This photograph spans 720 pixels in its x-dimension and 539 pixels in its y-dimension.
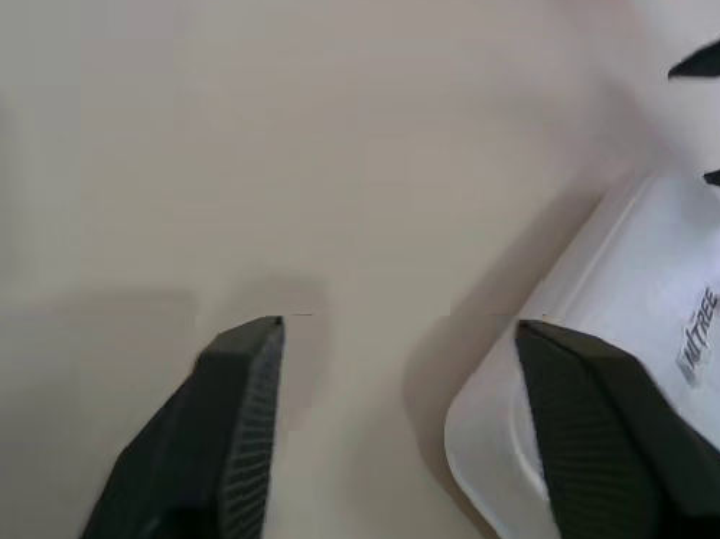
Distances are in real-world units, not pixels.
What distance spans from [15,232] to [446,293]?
116mm

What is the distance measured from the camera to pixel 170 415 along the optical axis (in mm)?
69

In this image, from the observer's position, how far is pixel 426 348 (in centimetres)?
16.2

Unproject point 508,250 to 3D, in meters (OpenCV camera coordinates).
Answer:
(0.054, -0.007, 0.207)

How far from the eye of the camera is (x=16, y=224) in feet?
0.372

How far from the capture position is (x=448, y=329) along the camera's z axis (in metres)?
0.171

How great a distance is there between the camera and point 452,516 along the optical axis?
0.141 meters

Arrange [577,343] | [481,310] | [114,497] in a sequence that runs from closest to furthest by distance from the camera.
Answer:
[114,497] < [577,343] < [481,310]

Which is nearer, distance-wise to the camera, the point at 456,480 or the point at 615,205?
the point at 456,480

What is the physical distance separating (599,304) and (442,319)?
0.048 m

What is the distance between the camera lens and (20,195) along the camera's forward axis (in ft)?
0.381

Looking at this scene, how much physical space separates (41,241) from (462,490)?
11.7 cm

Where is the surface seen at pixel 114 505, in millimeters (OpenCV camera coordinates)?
(-27, 26, 61)

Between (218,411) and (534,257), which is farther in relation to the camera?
(534,257)

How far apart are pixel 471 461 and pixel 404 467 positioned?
0.70 inches

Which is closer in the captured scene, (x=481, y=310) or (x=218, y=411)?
(x=218, y=411)

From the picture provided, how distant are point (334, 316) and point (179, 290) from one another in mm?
40

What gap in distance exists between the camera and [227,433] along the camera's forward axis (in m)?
0.066

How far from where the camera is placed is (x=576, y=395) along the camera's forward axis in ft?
0.254

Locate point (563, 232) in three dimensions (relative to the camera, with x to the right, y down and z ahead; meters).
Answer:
(0.083, -0.015, 0.232)

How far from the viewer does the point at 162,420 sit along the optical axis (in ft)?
0.227

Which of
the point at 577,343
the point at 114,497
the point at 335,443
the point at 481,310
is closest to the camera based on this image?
the point at 114,497

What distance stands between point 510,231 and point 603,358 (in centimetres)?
13.9
